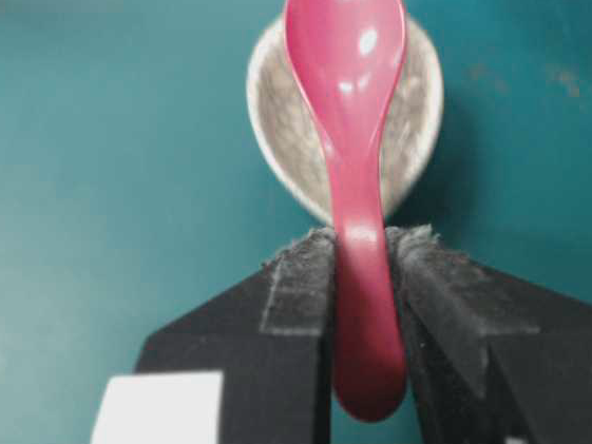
Q1. Do you think the spot at column 564, row 95 or the spot at column 561, row 345 is closer to the camera?
a. the spot at column 561, row 345
b. the spot at column 564, row 95
A1. a

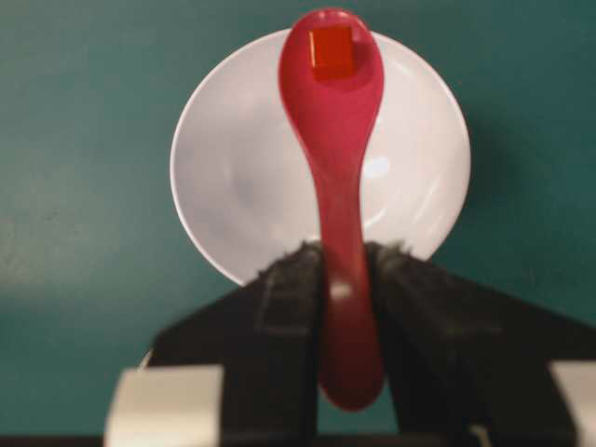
Q2. Do you think the spot at column 195, row 97 or the spot at column 524, row 36 is closer to the camera?
a. the spot at column 195, row 97
b. the spot at column 524, row 36
A2. a

